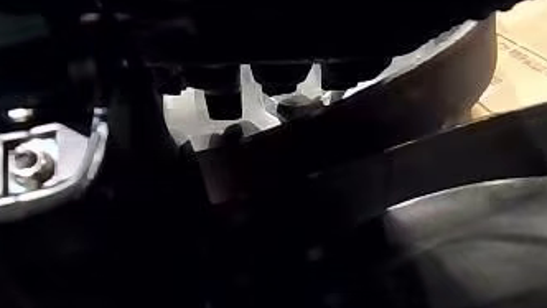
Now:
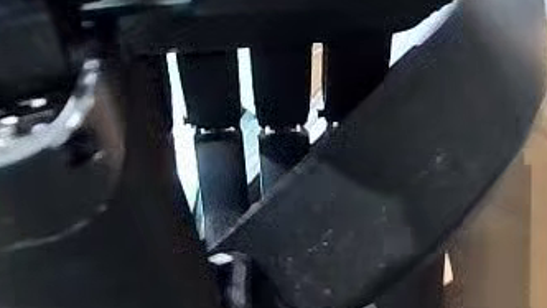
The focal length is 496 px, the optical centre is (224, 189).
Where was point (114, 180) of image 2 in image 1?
moved
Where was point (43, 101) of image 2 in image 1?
moved
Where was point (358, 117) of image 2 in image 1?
moved
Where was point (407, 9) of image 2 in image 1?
on the gripper
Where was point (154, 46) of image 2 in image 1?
on the gripper
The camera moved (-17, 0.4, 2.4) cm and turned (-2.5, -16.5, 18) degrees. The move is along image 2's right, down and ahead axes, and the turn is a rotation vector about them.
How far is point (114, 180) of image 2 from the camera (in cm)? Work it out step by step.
Same point in image 1: it moved, so can't triangulate
Depth ~ 5.9 cm
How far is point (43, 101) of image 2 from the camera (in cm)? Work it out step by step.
Same point in image 1: it moved, so can't triangulate
Depth ~ 6.0 cm
